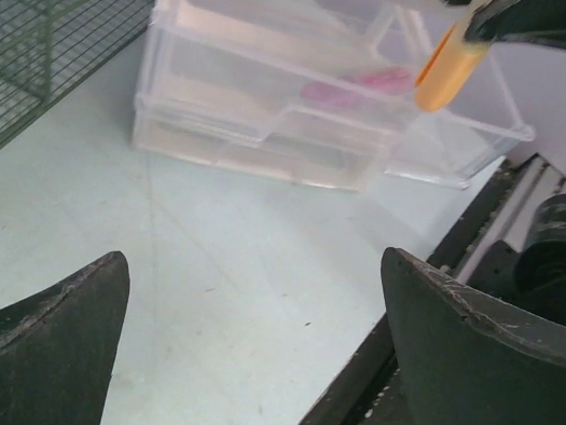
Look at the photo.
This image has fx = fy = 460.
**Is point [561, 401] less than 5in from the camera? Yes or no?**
yes

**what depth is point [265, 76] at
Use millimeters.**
approx. 246mm

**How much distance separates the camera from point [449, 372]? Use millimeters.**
approx. 100mm

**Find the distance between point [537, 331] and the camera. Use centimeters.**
approx. 8.5cm

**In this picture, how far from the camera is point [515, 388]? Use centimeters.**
approx. 7.5cm

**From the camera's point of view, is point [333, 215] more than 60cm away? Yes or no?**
no

